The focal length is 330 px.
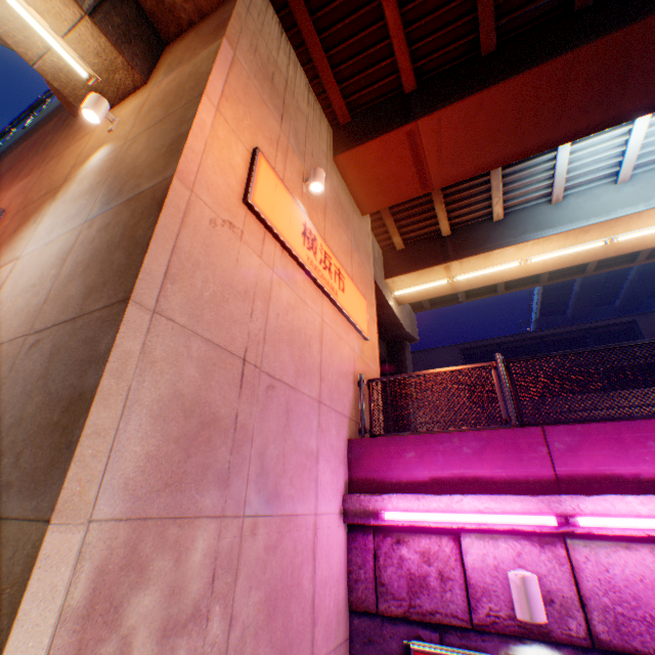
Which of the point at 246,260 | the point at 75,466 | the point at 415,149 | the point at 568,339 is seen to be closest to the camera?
the point at 75,466

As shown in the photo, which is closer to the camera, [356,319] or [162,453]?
[162,453]

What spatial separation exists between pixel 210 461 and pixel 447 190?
11.0m

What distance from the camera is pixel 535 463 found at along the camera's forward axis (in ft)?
14.5

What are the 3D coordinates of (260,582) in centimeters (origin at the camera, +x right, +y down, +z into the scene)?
(-66, 251, 322)

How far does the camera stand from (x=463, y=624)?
158 inches

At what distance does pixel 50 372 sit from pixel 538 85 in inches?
375

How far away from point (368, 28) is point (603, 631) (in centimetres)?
1090

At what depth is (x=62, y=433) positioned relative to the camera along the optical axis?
7.22 feet

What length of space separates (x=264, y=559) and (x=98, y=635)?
164 cm

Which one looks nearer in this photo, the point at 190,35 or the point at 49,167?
the point at 190,35

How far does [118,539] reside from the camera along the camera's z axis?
2160mm

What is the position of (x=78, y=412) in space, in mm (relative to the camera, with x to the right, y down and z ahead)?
(-1693, 580, 2225)

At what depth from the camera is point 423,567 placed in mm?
4430

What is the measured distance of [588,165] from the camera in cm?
1012

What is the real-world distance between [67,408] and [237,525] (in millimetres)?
1822

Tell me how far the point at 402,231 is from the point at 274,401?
10.5 meters

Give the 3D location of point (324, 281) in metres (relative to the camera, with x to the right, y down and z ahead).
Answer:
(-0.05, -0.84, 6.02)

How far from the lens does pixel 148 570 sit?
2.29 m

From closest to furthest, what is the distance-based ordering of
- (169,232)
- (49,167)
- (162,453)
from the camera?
(162,453)
(169,232)
(49,167)

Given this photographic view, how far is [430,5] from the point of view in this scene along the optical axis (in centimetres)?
704

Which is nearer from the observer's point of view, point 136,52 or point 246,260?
point 246,260

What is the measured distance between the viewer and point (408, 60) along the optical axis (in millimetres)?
7559
